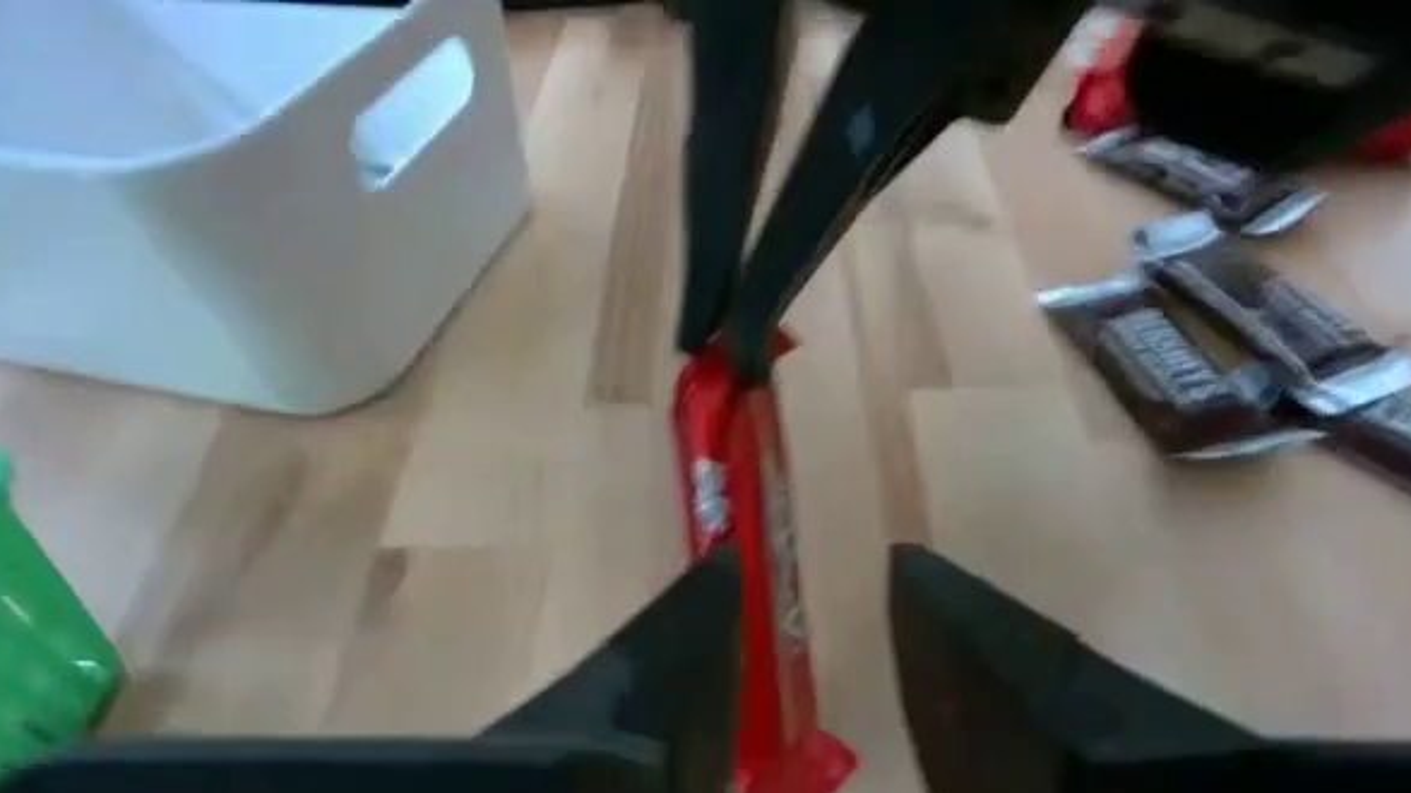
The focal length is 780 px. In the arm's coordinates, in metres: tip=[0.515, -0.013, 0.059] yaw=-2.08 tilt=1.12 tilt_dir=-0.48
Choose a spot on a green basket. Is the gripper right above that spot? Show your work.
Green basket: pixel (49, 671)
Spot straight below the gripper: (818, 643)
Gap right in the image ≈ -0.145 m
Gap up in the image ≈ 0.007 m (measured parallel to the ground, though from here the point appears below the landing spot)
Image right, in the arm's axes = (cos(yaw), sin(yaw)) = (cos(-2.08), sin(-2.08)) = (-0.487, -0.873)
Image up, in the arm's axes = (-sin(yaw), cos(yaw)) = (0.873, -0.487)
Move = gap right × image right + gap up × image up = -0.145 × (-0.487, -0.873) + 0.007 × (0.873, -0.487) = (0.077, 0.123) m
New position = tip + move = (0.515, -0.013) + (0.077, 0.123) = (0.592, 0.110) m
Distance to move = √(0.077² + 0.123²) = 0.145 m
Lined up (within 0.02 m)? 0.145 ≥ 0.02, so no
